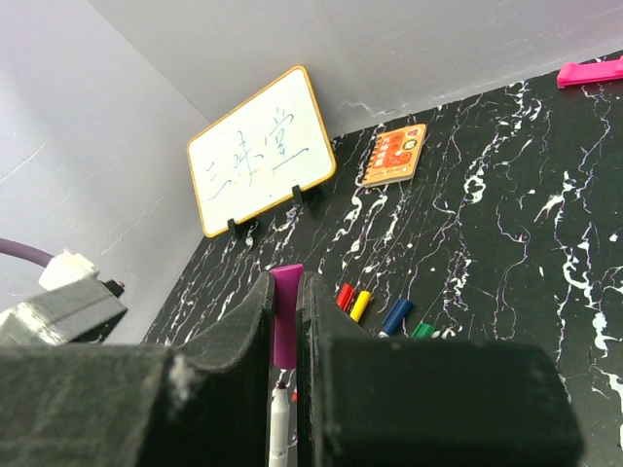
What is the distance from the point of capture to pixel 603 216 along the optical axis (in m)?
0.33

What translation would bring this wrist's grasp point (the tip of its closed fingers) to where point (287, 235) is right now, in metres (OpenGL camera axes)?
(-0.031, 0.019, -0.463)

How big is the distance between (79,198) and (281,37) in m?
0.45

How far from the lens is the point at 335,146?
0.69 meters

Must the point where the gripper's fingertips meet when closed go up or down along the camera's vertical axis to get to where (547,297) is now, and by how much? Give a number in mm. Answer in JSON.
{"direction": "down", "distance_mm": 33}

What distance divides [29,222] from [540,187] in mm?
732

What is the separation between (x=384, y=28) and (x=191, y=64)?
39.8 cm

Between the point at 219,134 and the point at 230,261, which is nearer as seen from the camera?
the point at 230,261

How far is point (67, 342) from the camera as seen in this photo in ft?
0.47

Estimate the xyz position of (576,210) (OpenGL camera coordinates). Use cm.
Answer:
(23.9, 2.4, -34.3)

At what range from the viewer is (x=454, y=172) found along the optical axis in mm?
468

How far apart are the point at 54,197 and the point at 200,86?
1.144 ft

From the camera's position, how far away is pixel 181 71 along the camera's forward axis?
2.511ft

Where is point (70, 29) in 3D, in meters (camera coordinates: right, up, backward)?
(-0.431, 0.370, -0.675)

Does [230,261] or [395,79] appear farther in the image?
[230,261]

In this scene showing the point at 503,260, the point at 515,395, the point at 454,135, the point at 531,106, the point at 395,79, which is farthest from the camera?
the point at 395,79

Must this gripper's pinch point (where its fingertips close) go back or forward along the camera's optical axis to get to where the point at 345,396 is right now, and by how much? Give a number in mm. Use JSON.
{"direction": "back", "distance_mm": 115}

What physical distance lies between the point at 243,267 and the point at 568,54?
534mm

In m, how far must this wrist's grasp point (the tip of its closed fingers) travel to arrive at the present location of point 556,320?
0.26

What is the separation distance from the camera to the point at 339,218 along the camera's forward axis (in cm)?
55.6

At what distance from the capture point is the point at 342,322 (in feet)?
0.30

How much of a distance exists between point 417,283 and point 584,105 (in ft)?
0.87

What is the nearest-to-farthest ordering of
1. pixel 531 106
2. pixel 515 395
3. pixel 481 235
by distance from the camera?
pixel 515 395
pixel 481 235
pixel 531 106

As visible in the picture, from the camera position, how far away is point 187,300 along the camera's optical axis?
2.254 ft

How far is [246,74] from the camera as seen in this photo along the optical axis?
70.8 centimetres

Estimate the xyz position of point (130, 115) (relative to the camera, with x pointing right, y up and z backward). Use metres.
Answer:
(-0.354, 0.238, -0.741)

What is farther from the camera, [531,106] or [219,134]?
[219,134]
